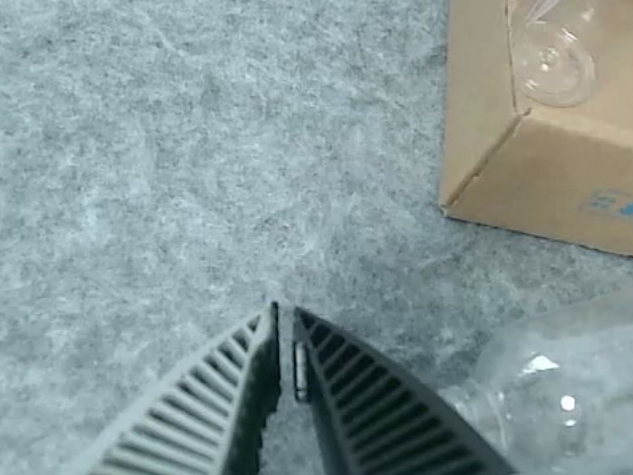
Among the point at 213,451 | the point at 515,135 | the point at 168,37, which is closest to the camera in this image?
the point at 213,451

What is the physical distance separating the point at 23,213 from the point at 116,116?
0.129 feet

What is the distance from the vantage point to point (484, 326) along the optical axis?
16.9 centimetres

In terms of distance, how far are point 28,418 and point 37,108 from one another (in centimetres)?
8.9

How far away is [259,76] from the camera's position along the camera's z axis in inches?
7.91

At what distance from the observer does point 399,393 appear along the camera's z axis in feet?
0.343

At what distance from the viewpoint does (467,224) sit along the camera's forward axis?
0.613 ft

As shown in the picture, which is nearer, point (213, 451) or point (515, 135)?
point (213, 451)

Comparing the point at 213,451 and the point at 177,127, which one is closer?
the point at 213,451

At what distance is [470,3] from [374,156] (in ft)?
0.214

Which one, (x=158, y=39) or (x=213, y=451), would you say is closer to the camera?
(x=213, y=451)

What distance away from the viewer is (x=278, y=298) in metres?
0.167

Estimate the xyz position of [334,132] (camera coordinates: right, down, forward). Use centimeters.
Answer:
(0.6, -3.4, 19.6)

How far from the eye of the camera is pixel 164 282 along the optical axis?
0.547 ft

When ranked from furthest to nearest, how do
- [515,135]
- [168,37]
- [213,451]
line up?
[168,37]
[515,135]
[213,451]

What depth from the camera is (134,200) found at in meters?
0.174

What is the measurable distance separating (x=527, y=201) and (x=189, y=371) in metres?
0.109

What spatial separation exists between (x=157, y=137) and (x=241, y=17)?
0.058 m

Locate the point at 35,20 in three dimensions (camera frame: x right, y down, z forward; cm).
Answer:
(-8.8, -6.8, 19.7)

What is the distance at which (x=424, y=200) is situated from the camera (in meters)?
0.190

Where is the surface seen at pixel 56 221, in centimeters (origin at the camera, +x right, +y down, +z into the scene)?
(-7.0, -0.4, 16.8)

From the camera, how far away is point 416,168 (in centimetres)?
19.5

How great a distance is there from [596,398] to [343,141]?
10.6cm
